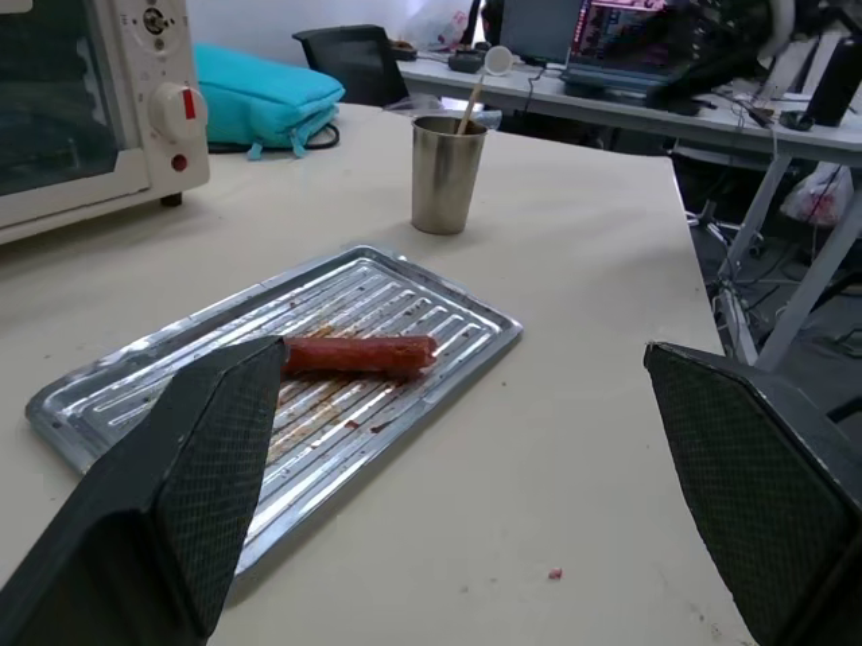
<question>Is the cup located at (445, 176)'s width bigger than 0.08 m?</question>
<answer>No.</answer>
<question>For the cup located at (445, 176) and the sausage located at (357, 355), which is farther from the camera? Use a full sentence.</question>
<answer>Ranking the cup located at (445, 176) and the sausage located at (357, 355) by depth, the farther comes out as the cup.</answer>
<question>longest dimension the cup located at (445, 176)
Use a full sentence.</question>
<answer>The true length of the cup located at (445, 176), not its pixel size, is 3.9 in.</answer>
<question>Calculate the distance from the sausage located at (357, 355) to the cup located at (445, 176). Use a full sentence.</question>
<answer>The sausage located at (357, 355) and the cup located at (445, 176) sit about 8.1 in from each other.</answer>
